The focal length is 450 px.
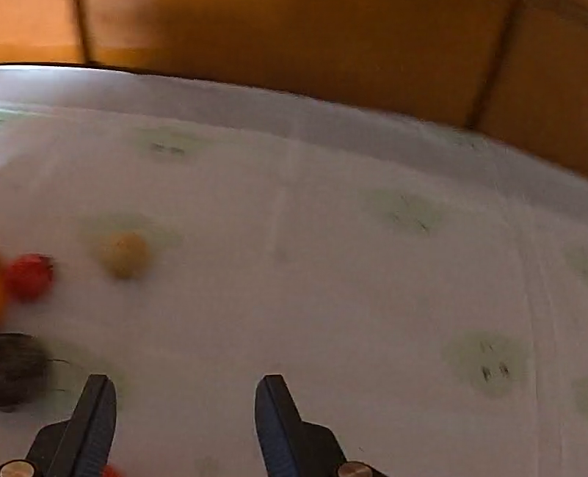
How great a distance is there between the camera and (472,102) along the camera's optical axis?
1.271 feet

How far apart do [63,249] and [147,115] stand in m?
0.14

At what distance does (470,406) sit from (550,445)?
0.211 feet

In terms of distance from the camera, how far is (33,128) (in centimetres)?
31.2

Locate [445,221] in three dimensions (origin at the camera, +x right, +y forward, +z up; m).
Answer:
(0.113, 0.320, 0.013)

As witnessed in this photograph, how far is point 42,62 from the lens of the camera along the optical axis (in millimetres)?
395

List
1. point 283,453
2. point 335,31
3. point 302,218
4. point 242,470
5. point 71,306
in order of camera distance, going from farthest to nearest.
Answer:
point 335,31 > point 302,218 > point 71,306 > point 242,470 > point 283,453

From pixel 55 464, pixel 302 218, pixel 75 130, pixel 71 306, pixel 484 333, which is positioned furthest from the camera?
pixel 75 130

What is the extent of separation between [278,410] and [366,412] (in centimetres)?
13.4

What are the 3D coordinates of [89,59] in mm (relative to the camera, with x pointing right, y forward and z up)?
(-195, 395, 186)

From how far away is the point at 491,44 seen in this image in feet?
1.13

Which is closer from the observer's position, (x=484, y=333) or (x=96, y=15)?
(x=484, y=333)

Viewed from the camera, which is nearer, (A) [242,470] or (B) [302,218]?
(A) [242,470]

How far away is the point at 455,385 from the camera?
0.24 metres

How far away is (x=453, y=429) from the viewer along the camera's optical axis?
0.716ft

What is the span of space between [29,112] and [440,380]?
0.37m

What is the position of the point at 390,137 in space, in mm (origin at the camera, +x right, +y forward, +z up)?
(85, 372, 85)

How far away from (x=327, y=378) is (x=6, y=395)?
0.16m

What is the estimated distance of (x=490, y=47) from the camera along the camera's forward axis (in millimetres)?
345

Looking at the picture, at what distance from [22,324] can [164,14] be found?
294mm

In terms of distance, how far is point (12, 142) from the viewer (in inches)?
11.77

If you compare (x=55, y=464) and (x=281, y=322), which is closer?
(x=55, y=464)

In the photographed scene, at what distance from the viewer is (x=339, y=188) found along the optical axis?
1.050ft
